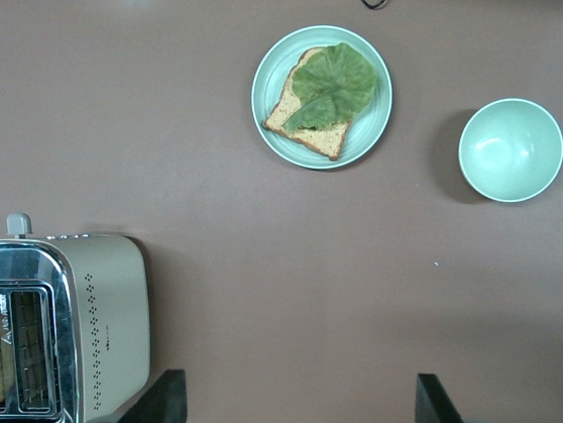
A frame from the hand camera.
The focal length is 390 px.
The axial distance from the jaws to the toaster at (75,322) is 27 centimeters.
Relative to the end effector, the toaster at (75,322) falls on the left.
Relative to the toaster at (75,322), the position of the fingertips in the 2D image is lower.
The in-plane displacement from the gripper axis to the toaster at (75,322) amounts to 27 centimeters to the left and 5 centimeters down.
